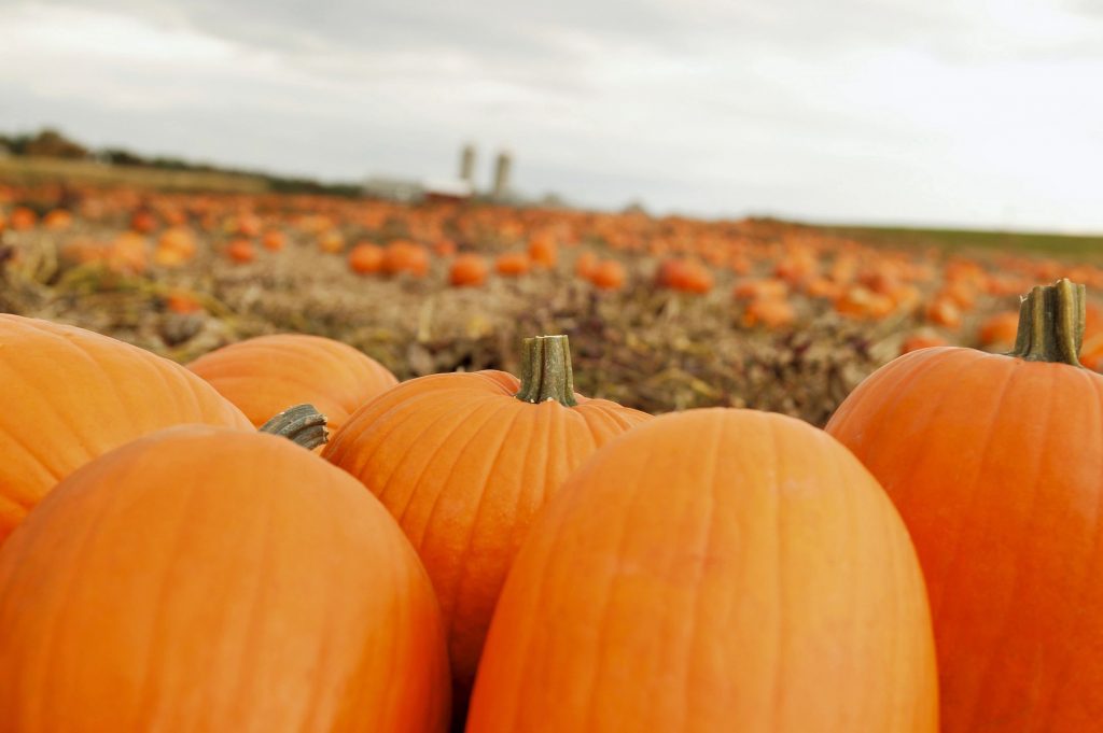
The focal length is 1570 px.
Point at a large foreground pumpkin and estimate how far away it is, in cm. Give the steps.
Position in the image: (713, 591)
Opposite edges: (494, 614), (918, 575)
Apparent span = √((918 - 494)² + (614 - 575)²) = 426 px
Real span ≈ 22.0 cm
Distance from the camera = focal length × real span / apparent span = 1570 × 22.0 / 426 = 81.1 cm
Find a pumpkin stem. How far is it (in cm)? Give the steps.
Position in the image: (1051, 323)
Opposite edges: (1038, 361), (1066, 278)
Apparent span = √((1066 - 1038)² + (361 - 278)²) = 88 px
Real span ≈ 5.7 cm
Distance from the camera = focal length × real span / apparent span = 1570 × 5.7 / 88 = 101.7 cm
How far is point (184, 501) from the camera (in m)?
0.840
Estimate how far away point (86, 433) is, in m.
0.995
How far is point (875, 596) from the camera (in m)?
0.821
